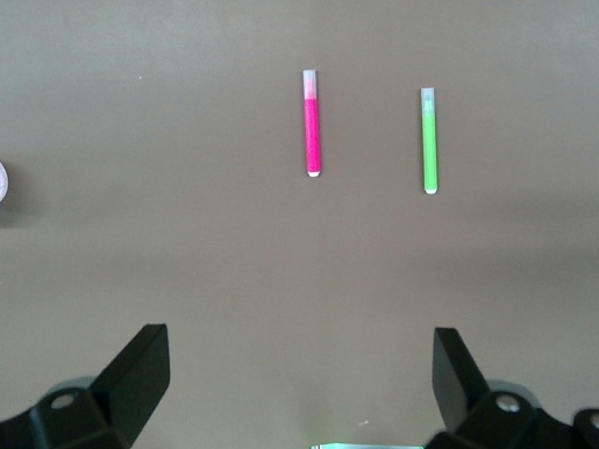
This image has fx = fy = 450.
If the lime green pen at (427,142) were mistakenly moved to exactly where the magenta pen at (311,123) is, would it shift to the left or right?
Left

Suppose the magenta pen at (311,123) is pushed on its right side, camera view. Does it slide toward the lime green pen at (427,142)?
No

